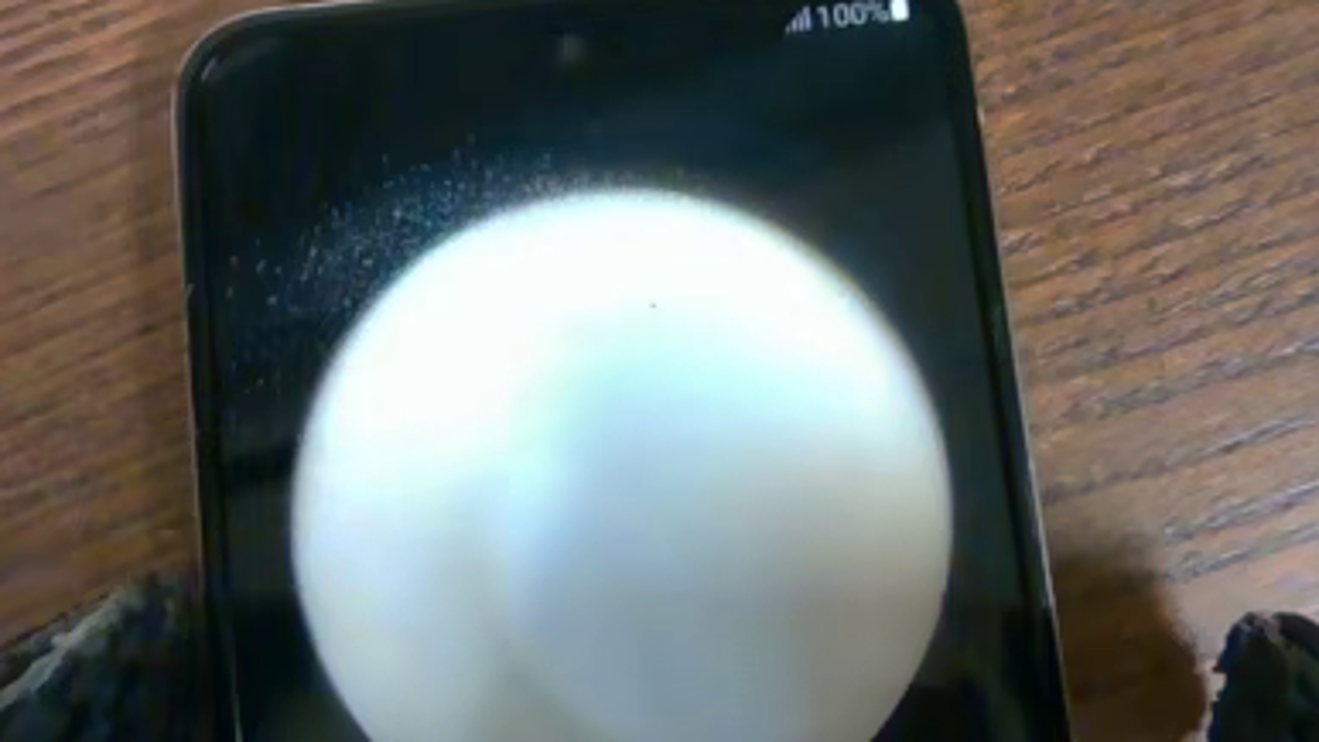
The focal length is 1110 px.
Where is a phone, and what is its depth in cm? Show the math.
Position in the image: (695, 128)
Opposite edges: (199, 479), (1020, 412)
Apparent span = sqrt((1020 - 199)**2 + (479 - 412)**2) = 824 px
Actual span ~ 7.3 cm
Depth = focal length * actual span / apparent span = 1110 * 7.3 / 824 = 9.8 cm
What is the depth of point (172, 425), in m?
0.104
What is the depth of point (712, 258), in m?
0.101
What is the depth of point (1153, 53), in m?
0.112
